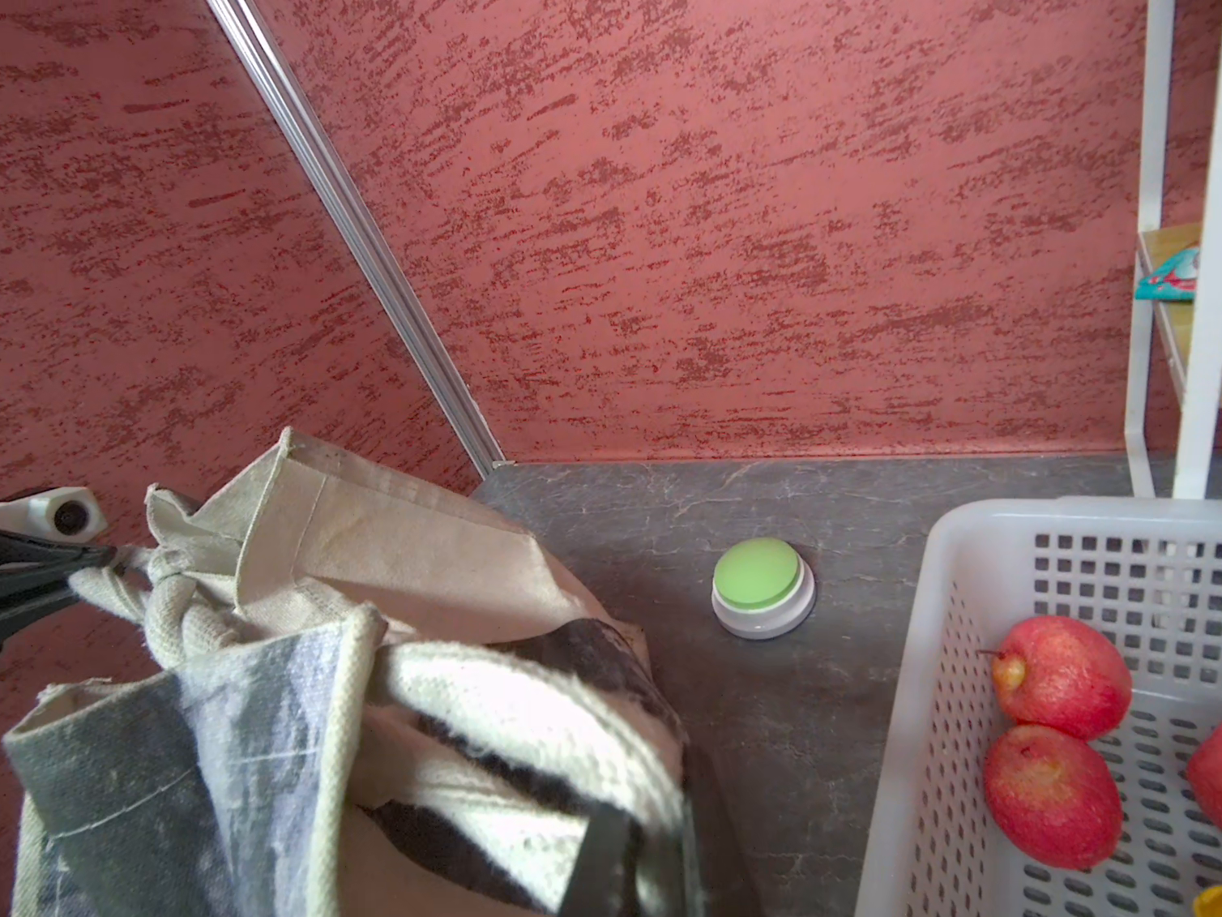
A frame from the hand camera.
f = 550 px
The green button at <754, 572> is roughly 0.070 meters across.
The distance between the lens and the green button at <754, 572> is 0.447 meters.
